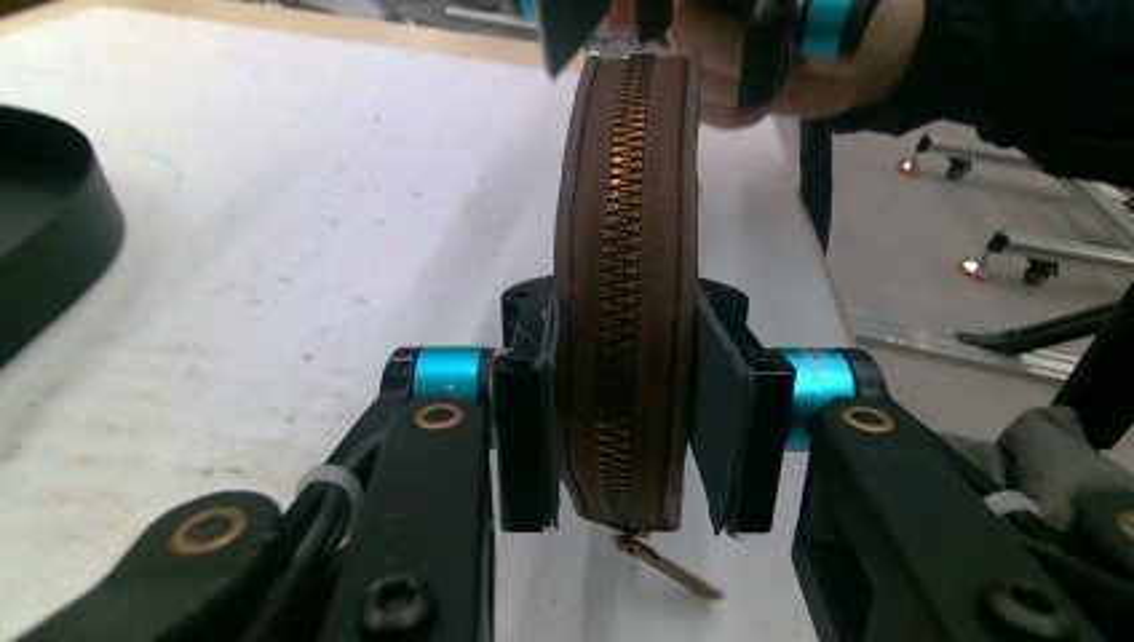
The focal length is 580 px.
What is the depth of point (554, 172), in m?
0.311
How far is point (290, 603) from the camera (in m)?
0.054
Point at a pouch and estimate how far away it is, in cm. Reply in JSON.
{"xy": [624, 268], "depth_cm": 9.2}
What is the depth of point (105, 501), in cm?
15.3
